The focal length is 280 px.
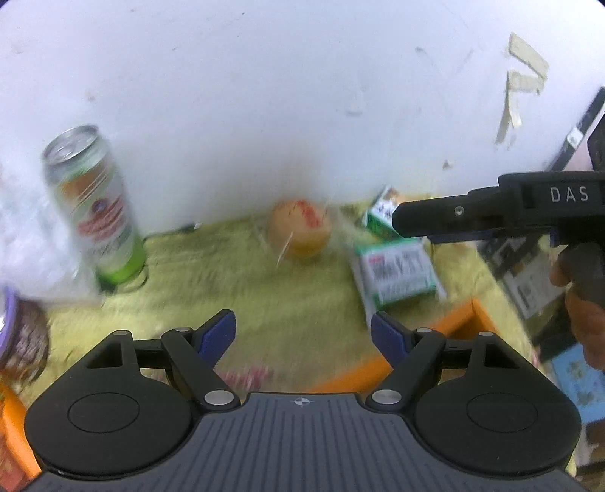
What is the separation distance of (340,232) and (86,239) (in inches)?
11.44

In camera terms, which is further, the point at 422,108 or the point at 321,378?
the point at 422,108

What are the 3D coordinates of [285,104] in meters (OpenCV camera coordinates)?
(-0.016, -0.137, 0.238)

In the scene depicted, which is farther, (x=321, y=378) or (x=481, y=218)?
(x=321, y=378)

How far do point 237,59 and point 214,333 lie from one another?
0.203 metres

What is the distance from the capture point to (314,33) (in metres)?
0.183

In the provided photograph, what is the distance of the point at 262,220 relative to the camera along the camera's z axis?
1.165 feet

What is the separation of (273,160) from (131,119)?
152 mm

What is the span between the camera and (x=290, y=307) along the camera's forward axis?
11.48 inches

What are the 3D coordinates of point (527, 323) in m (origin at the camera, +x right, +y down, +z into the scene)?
(0.725, 0.226, 0.695)

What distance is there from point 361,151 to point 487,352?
0.952 ft

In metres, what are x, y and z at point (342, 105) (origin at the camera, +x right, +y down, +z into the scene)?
(0.039, -0.148, 0.257)

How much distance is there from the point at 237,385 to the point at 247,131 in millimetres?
235

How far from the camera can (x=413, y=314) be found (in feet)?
1.015

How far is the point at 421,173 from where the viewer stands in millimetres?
403

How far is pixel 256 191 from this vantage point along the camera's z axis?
12.50 inches

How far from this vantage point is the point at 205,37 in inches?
6.36

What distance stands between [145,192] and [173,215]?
47 millimetres

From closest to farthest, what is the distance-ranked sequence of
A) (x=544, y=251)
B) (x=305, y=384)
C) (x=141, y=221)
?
1. (x=305, y=384)
2. (x=141, y=221)
3. (x=544, y=251)

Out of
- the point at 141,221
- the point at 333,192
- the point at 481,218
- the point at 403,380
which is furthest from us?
the point at 333,192

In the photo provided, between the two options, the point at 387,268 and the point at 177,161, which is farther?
the point at 387,268

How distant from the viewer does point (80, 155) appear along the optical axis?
149 millimetres

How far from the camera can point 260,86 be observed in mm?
215
